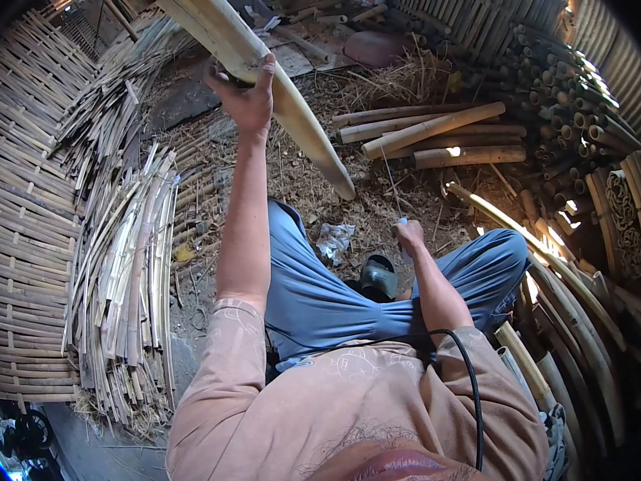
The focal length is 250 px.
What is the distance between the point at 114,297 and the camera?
0.770 meters

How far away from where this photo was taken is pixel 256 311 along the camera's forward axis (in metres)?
0.355

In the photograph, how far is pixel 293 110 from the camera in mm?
417

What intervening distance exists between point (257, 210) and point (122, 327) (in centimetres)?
89.5

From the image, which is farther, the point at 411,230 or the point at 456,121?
the point at 456,121

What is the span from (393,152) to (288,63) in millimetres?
1228

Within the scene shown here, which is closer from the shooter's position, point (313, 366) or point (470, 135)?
point (313, 366)

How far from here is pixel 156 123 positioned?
57.74 inches

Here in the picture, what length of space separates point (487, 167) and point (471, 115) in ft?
0.899

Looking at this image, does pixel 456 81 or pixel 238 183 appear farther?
pixel 456 81

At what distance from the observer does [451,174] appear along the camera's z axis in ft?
3.098

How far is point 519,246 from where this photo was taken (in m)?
0.476

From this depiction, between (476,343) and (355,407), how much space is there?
222mm

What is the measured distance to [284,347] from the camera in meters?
0.521

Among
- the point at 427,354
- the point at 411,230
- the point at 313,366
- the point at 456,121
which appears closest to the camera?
the point at 313,366

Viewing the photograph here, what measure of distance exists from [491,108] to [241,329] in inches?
58.00

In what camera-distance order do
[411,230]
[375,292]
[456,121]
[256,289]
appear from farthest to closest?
[456,121]
[375,292]
[411,230]
[256,289]

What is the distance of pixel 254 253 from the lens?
373 mm

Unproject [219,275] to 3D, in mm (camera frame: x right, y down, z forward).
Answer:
(-155, 53, 356)

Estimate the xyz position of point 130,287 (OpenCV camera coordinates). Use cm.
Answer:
(-81.5, 19.8, 81.3)

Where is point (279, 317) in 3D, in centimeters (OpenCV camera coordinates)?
(-8.8, 16.5, 50.7)

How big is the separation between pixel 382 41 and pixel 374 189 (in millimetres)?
1195

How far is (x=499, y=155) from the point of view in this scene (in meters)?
0.895
